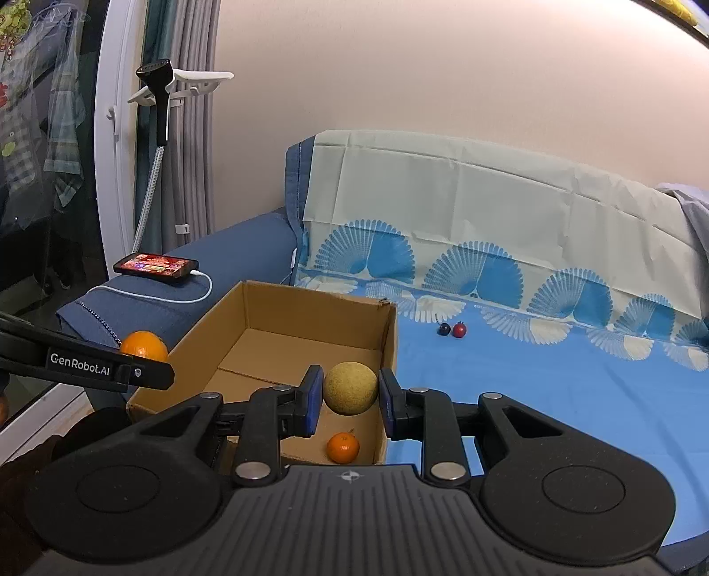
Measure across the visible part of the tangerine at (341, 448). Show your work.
Actual size ~ 4.1 cm
Opposite edges: (325, 448), (360, 448)
Apparent size = 360 - 325 = 35 px
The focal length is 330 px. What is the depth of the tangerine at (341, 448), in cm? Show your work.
Depth = focal length * actual size / apparent size = 330 * 4.1 / 35 = 38.7 cm
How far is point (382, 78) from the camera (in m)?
0.877
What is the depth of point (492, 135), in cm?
85.4
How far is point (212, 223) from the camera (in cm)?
122.4
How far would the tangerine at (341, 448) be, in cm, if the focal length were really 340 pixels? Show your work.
Depth = focal length * actual size / apparent size = 340 * 4.1 / 35 = 39.8 cm
